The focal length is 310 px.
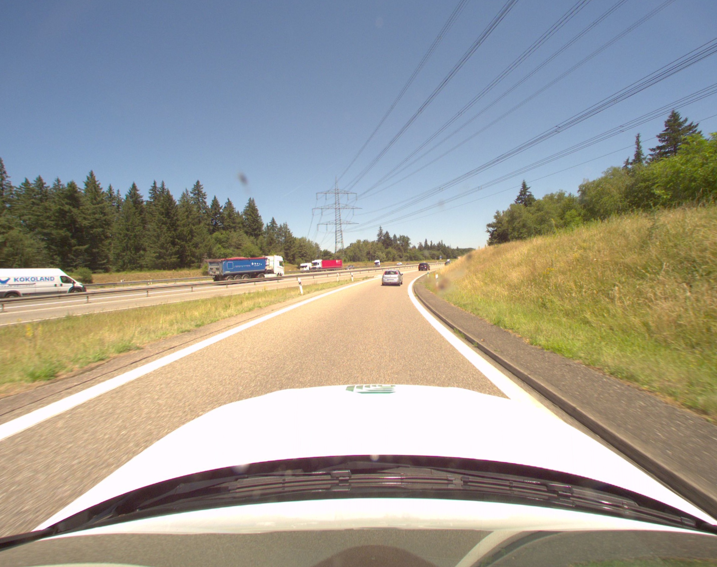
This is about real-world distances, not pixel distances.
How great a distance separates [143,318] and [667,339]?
12.8 m

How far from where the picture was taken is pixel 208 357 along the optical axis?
5.54 metres

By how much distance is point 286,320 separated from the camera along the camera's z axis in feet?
31.7

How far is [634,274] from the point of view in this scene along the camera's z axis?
8.29 m

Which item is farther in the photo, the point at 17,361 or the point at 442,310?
the point at 442,310

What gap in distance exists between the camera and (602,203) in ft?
162

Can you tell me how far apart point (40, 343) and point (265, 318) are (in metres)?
5.00

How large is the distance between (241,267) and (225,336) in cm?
3617

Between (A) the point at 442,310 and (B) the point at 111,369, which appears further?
(A) the point at 442,310

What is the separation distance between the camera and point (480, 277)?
19381 millimetres

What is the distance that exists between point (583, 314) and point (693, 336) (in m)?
2.76

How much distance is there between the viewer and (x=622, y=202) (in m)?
47.4

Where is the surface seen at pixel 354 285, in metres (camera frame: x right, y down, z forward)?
(-0.33, 0.16, 28.84)

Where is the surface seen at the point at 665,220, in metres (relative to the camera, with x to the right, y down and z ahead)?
(9.34, -1.90, 8.97)

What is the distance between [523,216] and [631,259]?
68723mm

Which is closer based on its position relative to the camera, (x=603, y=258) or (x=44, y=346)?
(x=44, y=346)

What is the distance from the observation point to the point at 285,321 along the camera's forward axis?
9.38m

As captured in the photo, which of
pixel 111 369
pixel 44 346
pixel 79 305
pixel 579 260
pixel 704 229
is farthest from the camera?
pixel 79 305

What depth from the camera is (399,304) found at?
1401cm

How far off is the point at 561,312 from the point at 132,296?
3389 cm

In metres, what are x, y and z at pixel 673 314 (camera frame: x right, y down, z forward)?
(5.60, 0.54, 5.31)

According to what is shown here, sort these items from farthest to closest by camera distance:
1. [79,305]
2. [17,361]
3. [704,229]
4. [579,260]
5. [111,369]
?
[79,305], [579,260], [704,229], [17,361], [111,369]

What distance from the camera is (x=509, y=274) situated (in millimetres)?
14237
